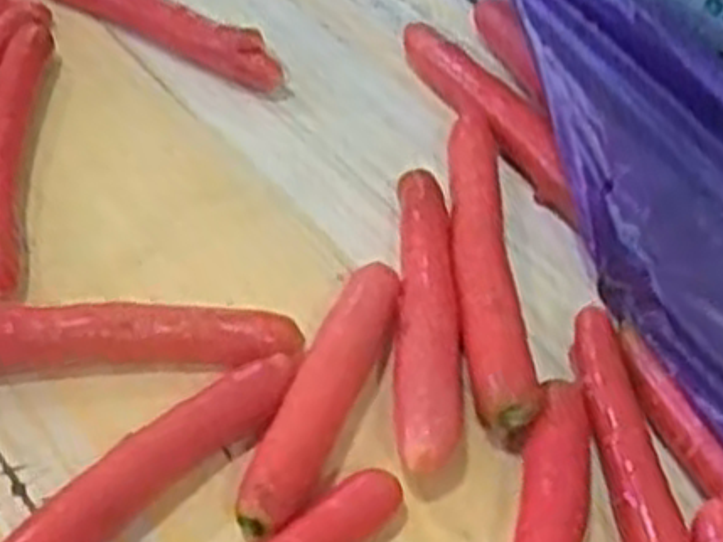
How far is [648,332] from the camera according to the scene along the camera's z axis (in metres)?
0.677

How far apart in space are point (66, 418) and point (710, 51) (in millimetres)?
466

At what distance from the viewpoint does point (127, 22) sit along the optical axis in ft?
3.024

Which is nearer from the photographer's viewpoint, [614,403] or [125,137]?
[614,403]

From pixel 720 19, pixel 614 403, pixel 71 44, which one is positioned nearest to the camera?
pixel 614 403

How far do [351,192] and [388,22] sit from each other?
7.76 inches

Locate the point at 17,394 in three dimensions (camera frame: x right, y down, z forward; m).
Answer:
(-0.198, 0.071, 0.662)

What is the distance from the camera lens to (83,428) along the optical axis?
2.130 ft

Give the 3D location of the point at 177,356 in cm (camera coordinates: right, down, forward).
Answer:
(-10.5, 4.9, 66.7)

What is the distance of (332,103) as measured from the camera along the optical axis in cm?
84.3

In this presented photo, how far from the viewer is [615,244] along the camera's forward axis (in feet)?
2.347

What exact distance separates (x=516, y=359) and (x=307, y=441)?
0.421 feet

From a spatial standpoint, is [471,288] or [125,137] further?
[125,137]

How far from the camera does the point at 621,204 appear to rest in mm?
727

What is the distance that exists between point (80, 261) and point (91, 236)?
21mm

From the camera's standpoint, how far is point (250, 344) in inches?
26.31

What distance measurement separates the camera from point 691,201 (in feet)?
2.313

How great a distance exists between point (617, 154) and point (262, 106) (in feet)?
0.843

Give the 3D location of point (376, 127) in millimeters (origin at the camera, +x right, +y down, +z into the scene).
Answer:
(9, -97, 817)

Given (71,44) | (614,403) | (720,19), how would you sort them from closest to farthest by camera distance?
(614,403) → (720,19) → (71,44)

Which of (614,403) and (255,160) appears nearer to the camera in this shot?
(614,403)

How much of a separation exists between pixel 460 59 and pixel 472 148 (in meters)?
0.115

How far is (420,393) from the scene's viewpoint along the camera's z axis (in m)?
0.623
